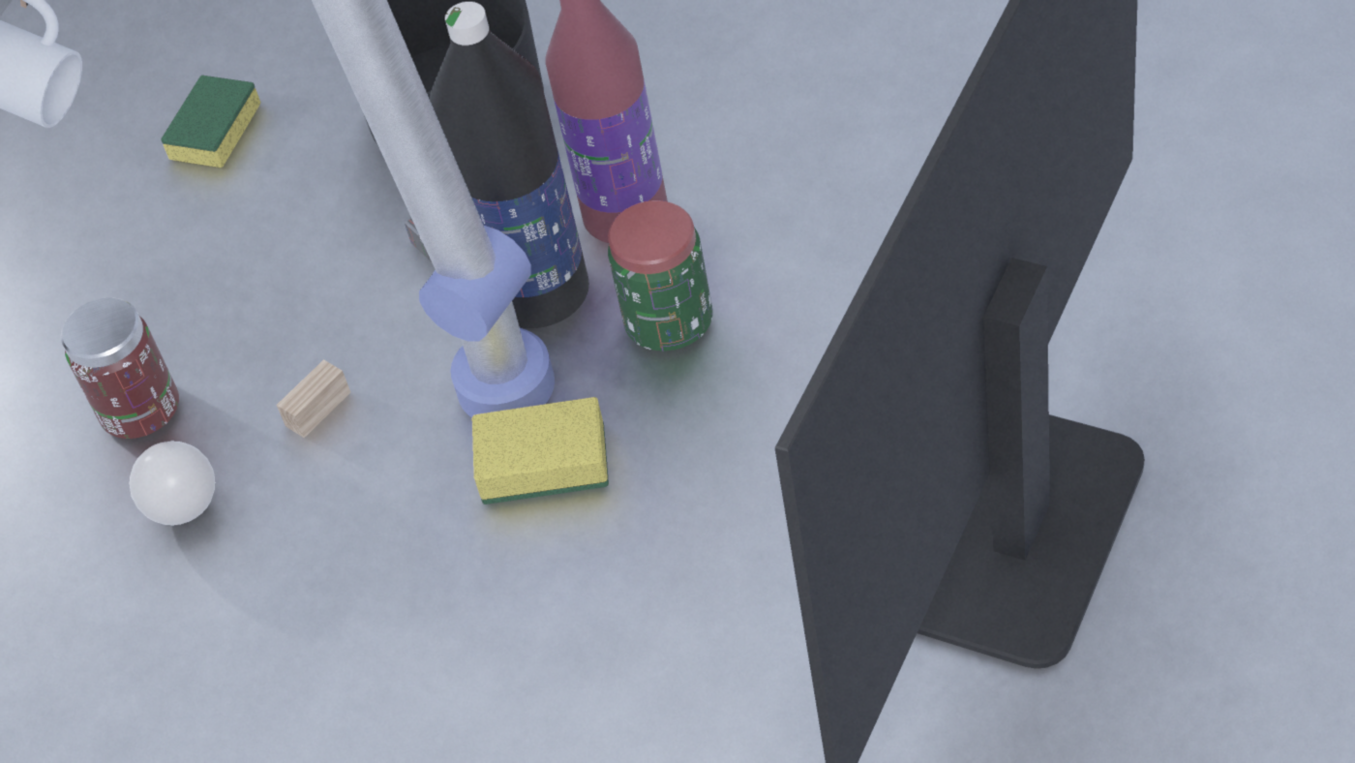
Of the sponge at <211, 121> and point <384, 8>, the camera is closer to point <384, 8>.
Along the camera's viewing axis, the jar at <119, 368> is one hundred eighty-five centimetres out.
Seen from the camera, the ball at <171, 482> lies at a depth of one hundred eighty-one centimetres.
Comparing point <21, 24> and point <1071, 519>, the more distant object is point <21, 24>.
